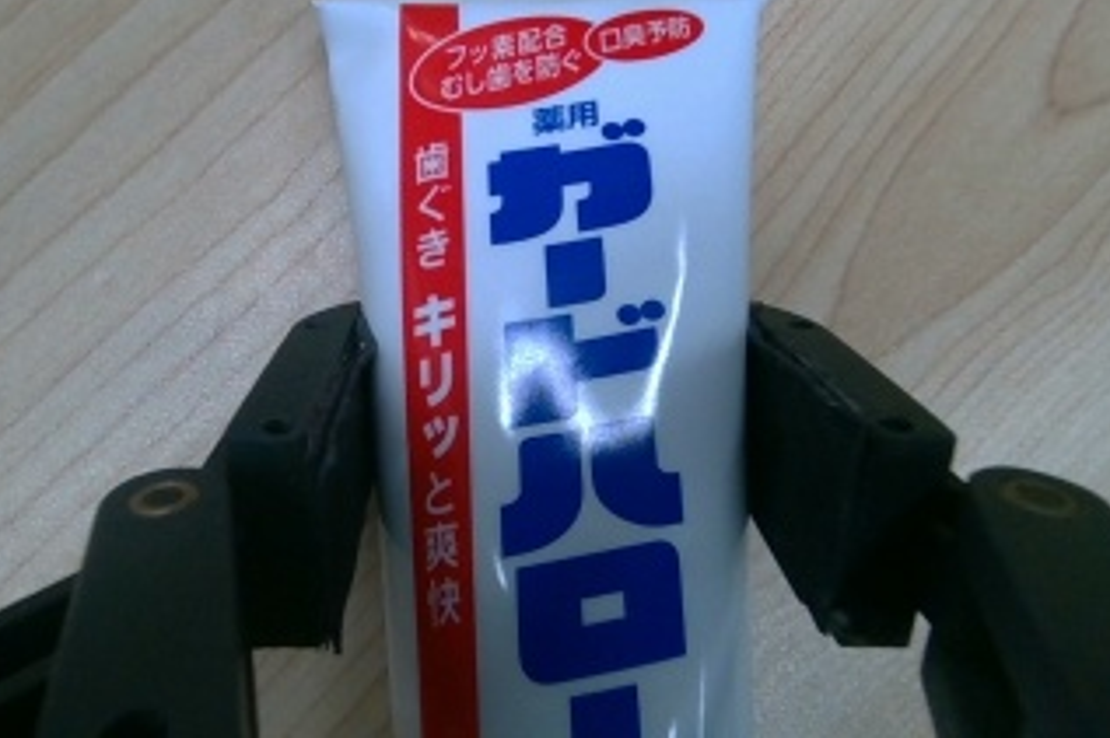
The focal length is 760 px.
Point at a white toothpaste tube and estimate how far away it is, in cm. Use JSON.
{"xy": [544, 106], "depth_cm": 9.2}
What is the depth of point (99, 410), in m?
0.11
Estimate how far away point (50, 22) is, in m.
0.11
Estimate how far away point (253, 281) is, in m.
0.11
